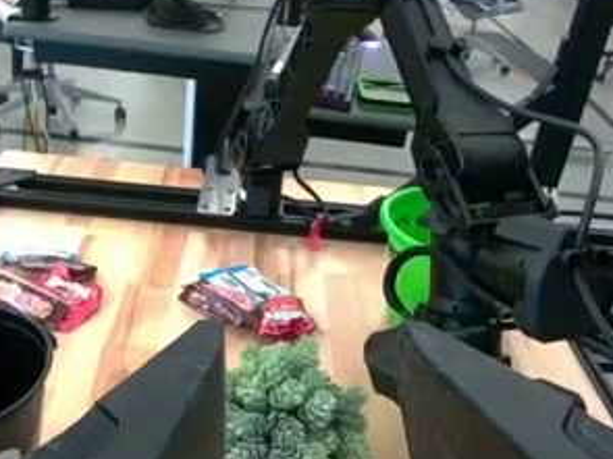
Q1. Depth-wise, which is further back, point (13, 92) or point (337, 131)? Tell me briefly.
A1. That's point (13, 92).

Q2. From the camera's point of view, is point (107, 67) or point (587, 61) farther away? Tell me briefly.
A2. Probably point (107, 67).

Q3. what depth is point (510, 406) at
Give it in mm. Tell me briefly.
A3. About 77 mm.

